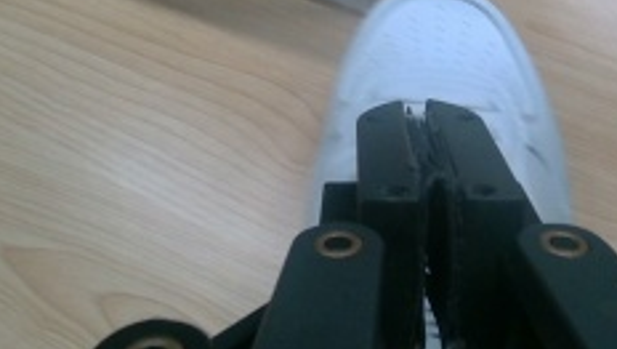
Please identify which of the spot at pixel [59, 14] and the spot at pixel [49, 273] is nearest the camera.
the spot at pixel [49, 273]
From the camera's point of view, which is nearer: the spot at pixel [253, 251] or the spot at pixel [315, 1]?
the spot at pixel [253, 251]
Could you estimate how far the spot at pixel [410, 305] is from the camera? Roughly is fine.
82 mm
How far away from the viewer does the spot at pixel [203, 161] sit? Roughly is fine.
294 mm
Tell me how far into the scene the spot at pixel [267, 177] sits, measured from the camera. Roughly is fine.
285 mm
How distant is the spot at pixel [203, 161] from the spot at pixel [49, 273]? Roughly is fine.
84 mm
